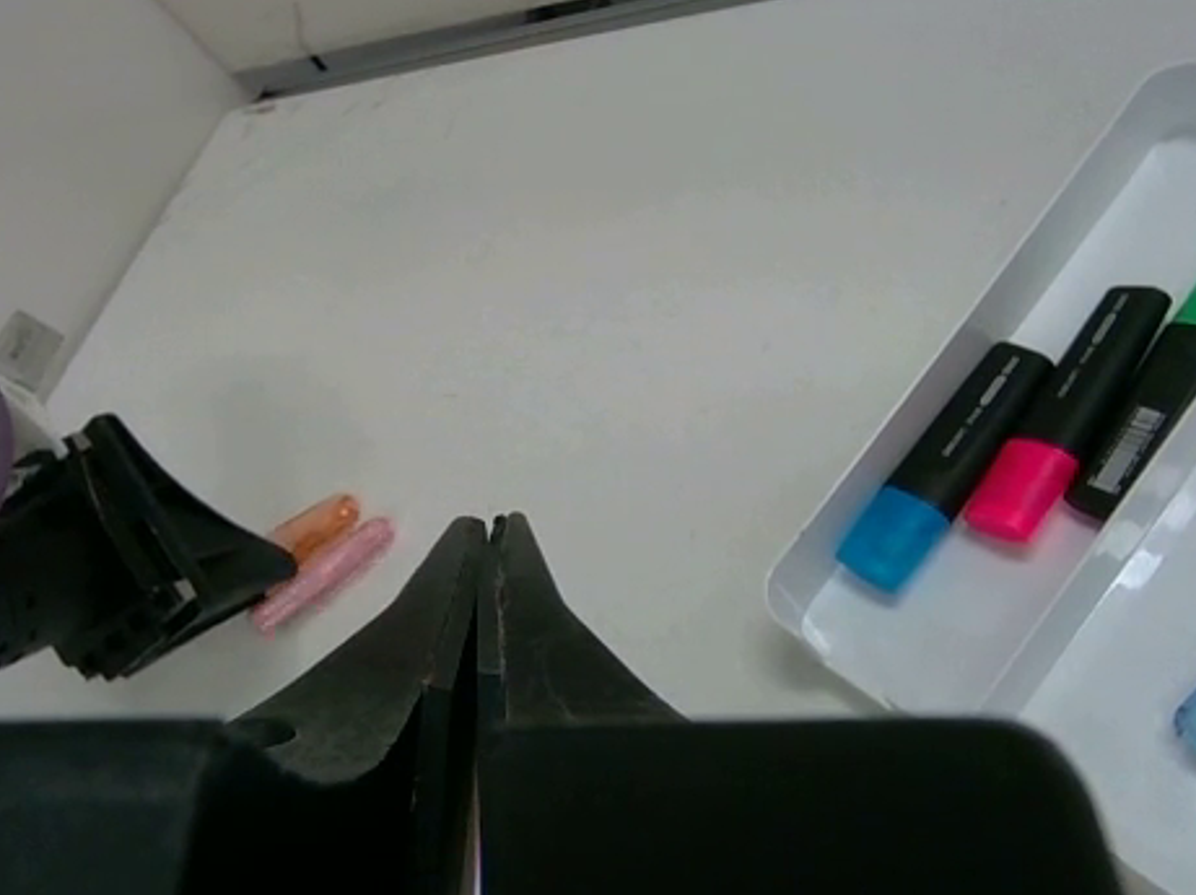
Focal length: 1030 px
1. With image x growing to the right, if the target is the orange tube and the gripper is at the pink highlighter @ 1057,450, is the error (target x minus gripper x) negative or positive?
(A) positive (B) negative
B
2. If a tape measure were stretched from the blue highlighter @ 935,489 to the orange tube, which way would it unroll in the image, right or left?
(A) left (B) right
A
3. Once the picture is given a quarter turn to the left, is the green highlighter @ 1194,346 positioned higher or lower than the blue highlighter @ 935,489?
(A) lower (B) higher
B
4. For the quickest grab of the green highlighter @ 1194,346, should the gripper parked at the left or right edge of the picture be used?
(A) right (B) left
A
